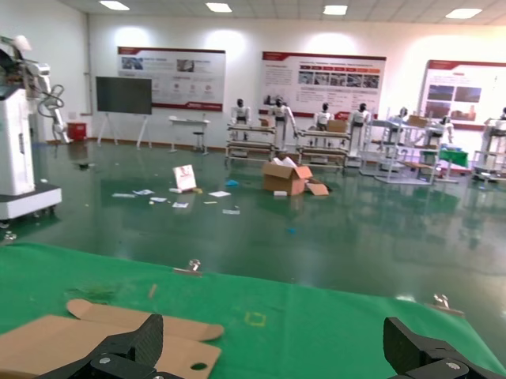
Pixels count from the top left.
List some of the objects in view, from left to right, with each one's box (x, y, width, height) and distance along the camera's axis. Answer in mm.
- open brown cardboard box: [0, 299, 224, 80], 461 mm
- white humanoid robot: [0, 36, 69, 191], 2704 mm
- red box: [67, 122, 20, 19], 7836 mm
- black display screen: [96, 77, 56, 37], 7725 mm
- red and white poster: [118, 47, 107, 64], 7760 mm
- white small table: [168, 116, 42, 39], 7925 mm
- metal rack: [225, 124, 51, 41], 7354 mm
- red and white poster: [259, 52, 128, 66], 7556 mm
- open brown cardboard box: [262, 163, 50, 32], 4528 mm
- metal rack: [296, 130, 54, 39], 6830 mm
- open brown cardboard box: [327, 120, 21, 13], 6950 mm
- white humanoid robot: [348, 103, 22, 56], 6945 mm
- metal rack: [375, 124, 65, 62], 6417 mm
- red and white poster: [420, 60, 86, 69], 6587 mm

